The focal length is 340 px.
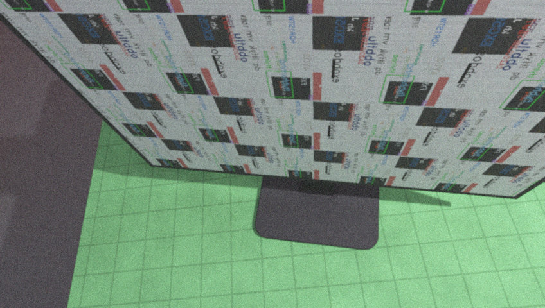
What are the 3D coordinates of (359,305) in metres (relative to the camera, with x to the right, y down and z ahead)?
(0.141, 0.245, 0.550)

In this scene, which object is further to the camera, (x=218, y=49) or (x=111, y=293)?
(x=111, y=293)

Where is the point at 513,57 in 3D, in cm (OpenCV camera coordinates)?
(18.9, -7.6, 26.6)

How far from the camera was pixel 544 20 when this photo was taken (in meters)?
0.23

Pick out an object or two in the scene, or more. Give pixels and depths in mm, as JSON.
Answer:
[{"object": "monitor", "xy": [312, 96], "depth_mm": 348}]

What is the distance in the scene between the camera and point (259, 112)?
389 mm

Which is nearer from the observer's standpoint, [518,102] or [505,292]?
[518,102]

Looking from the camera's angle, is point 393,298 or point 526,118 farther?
point 393,298

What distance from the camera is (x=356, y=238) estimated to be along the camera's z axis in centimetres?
58.8

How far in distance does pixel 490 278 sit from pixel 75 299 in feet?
2.32

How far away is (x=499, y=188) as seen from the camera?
479mm

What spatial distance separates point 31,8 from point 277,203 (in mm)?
458

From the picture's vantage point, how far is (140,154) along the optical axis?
55.7cm

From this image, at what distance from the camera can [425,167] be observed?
0.45m

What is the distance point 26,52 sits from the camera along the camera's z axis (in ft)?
6.78

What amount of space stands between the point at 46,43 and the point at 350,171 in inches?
15.59

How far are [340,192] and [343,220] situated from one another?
0.05 metres

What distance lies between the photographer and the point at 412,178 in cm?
48.7
